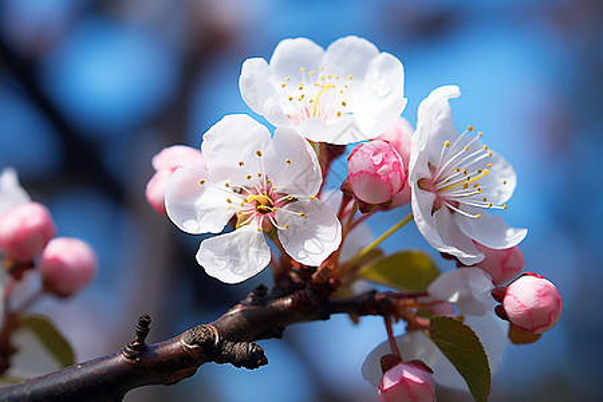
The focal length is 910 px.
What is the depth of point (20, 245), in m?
0.209
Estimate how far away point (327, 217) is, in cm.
17.6
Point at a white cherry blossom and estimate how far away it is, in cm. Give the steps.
Position in the image: (457, 184)
Edges: (429, 95), (481, 259)
Apparent span = sqrt((481 - 429)^2 + (259 - 95)^2) = 172 px
Physical span ≈ 3.5 cm
Distance = focal length * physical span / apparent span = 910 * 3.5 / 172 = 18.5 cm
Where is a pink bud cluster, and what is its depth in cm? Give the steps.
Position in the image: (382, 168)
Edges: (369, 204), (401, 118)
Apparent span = sqrt((401 - 369)^2 + (204 - 118)^2) = 92 px
Physical span ≈ 1.7 cm
Distance = focal length * physical span / apparent span = 910 * 1.7 / 92 = 16.8 cm
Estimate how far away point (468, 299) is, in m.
0.186
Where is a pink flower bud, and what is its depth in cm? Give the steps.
Position in the image: (404, 150)
Edges: (399, 118), (401, 205)
Apparent span = sqrt((401 - 399)^2 + (205 - 118)^2) = 87 px
Physical span ≈ 1.7 cm
Distance = focal length * physical span / apparent span = 910 * 1.7 / 87 = 17.8 cm
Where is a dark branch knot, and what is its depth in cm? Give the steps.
Position in the image: (224, 349)
Edges: (184, 334), (267, 362)
Apparent span = sqrt((267 - 184)^2 + (362 - 334)^2) = 88 px
Physical span ≈ 1.5 cm
Distance = focal length * physical span / apparent span = 910 * 1.5 / 88 = 15.5 cm
